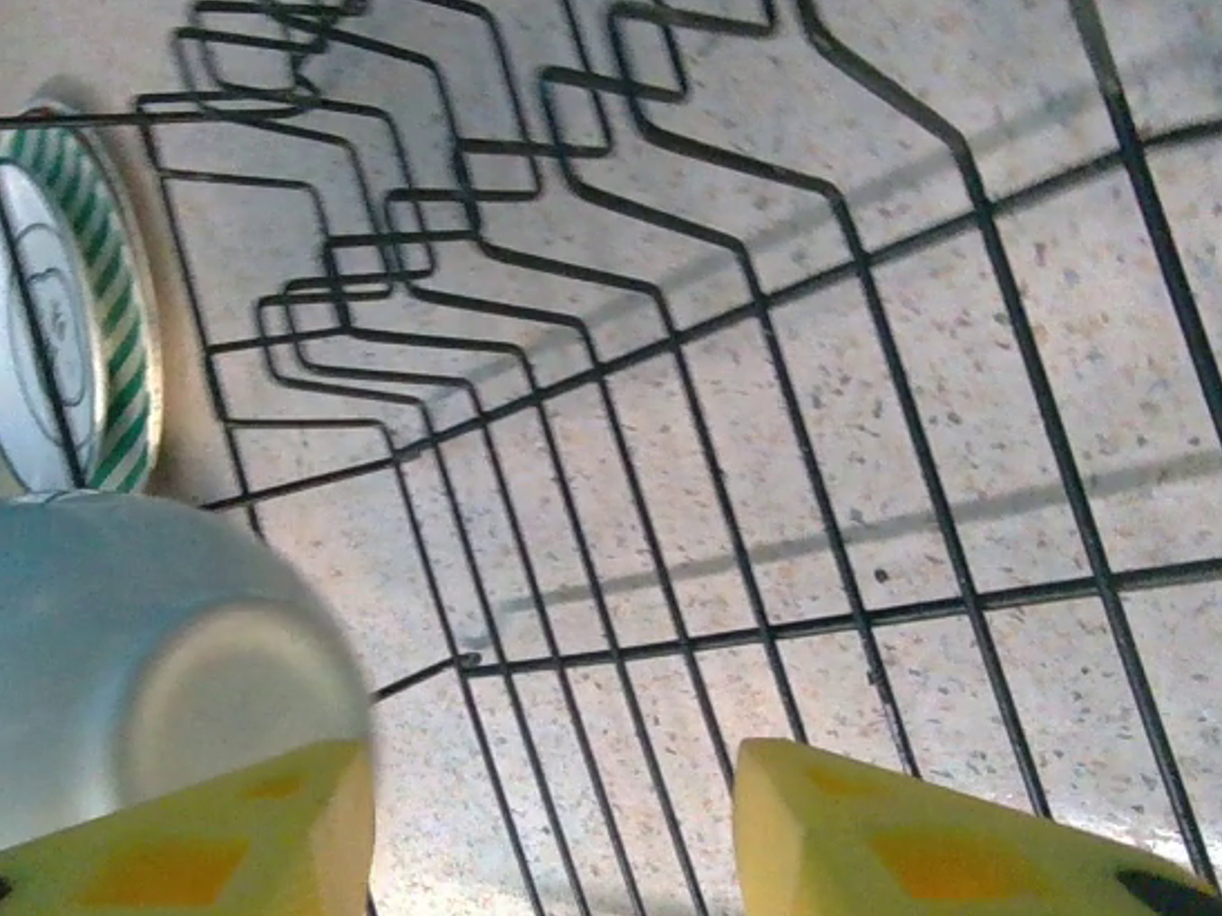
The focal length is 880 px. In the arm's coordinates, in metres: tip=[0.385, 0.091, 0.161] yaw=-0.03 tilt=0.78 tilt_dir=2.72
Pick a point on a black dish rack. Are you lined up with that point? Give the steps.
Black dish rack: at (573, 117)
Where the gripper would land if lowered straight down: (948, 539)
Error right in the image ≈ -0.121 m
Error up in the image ≈ 0.103 m
Image right, in the arm's axes = (cos(yaw), sin(yaw)) = (cos(-0.03), sin(-0.03)) = (1.000, -0.030)
Image up, in the arm's axes = (-sin(yaw), cos(yaw)) = (0.030, 1.000)
Move = error right × image right + error up × image up = -0.121 × (1.000, -0.030) + 0.103 × (0.030, 1.000) = (-0.118, 0.107) m
Goal = tip + move = (0.385, 0.091) + (-0.118, 0.107) = (0.267, 0.198) m
Length of the move = √((-0.118)² + 0.107²) = 0.159 m
Lined up (within 0.02 m)? 0.159 ≥ 0.02, so no
